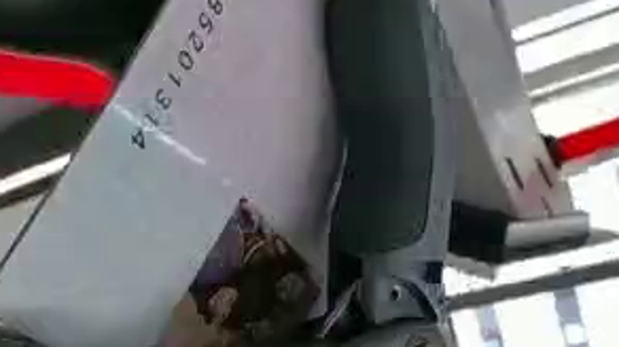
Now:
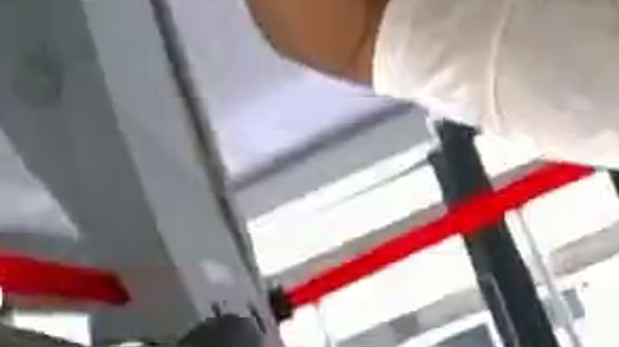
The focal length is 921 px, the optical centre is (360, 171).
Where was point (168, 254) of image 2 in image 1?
[464, 115]
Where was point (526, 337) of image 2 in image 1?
out of view
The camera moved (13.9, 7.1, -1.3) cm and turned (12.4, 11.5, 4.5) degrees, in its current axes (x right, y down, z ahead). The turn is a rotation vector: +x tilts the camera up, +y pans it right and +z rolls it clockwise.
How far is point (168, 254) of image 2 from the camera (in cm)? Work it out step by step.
Match in image 1: (464, 115)
Lens distortion: small
With the camera's turn undone = (464, 115) rotated by (-12.4, -11.5, -4.5) degrees = (281, 315)
Disparity in x = 281 - 168 = 113 px
Pixels from centre = 281 - 360 = -79 px
Depth = (focal length · move right - pixels from centre · move ahead) / disparity = (921 · 13.9 - (-79) · (-1.3)) / 113 = (12801.9 - 102.7) / 113 = 12699.2 / 113 = 112.4 cm
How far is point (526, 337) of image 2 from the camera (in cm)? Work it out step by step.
Match in image 1: out of view, so can't triangulate
Estimated depth ≈ 296.5 cm
